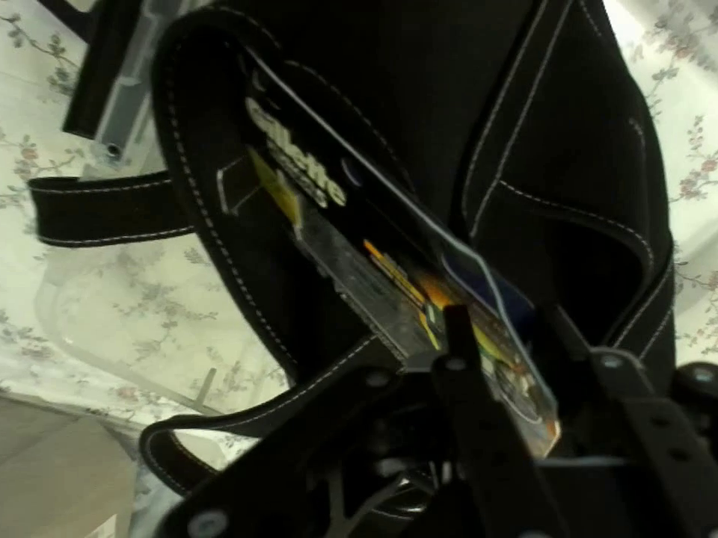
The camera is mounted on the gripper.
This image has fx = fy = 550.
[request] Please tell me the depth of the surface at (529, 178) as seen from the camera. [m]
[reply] 0.334
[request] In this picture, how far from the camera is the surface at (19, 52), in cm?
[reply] 50.9
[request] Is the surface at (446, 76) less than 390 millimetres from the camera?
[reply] yes
